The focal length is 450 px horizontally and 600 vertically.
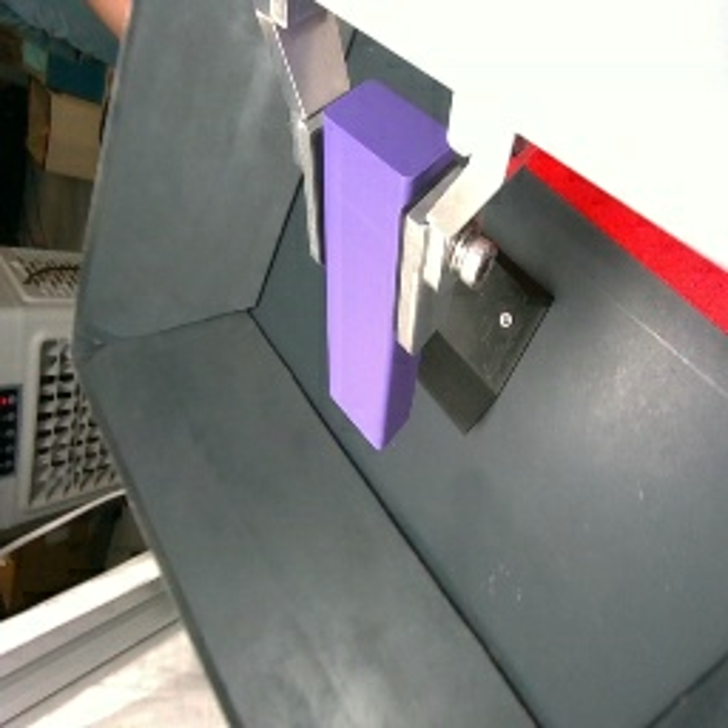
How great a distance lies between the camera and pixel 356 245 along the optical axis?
134 millimetres

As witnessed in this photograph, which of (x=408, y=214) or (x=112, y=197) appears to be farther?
(x=112, y=197)

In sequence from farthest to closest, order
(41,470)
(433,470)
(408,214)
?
(41,470) → (433,470) → (408,214)

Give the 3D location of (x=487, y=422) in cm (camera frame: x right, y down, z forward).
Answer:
(11.9, 3.9, 40.0)

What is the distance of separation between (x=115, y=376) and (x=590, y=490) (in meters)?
0.544

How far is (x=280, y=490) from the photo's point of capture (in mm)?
483

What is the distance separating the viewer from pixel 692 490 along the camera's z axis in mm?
312

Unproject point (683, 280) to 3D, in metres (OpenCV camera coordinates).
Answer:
(0.200, -0.038, 0.268)

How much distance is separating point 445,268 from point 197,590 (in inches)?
17.08

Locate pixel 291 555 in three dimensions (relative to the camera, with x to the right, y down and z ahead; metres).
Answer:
(-0.066, 0.148, 0.456)

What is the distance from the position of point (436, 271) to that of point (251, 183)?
1.467 feet

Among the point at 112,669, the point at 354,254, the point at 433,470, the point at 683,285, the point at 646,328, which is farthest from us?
the point at 112,669

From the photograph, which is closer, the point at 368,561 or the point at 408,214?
the point at 408,214

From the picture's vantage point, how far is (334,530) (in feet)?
1.510

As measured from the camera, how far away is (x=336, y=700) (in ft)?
1.317

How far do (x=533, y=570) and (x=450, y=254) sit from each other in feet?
1.118

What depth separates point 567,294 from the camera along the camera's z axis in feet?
1.159

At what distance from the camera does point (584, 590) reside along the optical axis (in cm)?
35.8

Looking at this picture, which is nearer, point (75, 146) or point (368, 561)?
point (368, 561)

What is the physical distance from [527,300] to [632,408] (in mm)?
105

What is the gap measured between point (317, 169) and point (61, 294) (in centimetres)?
127.3

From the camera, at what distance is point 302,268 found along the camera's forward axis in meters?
0.526

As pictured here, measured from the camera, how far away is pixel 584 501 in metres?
0.355
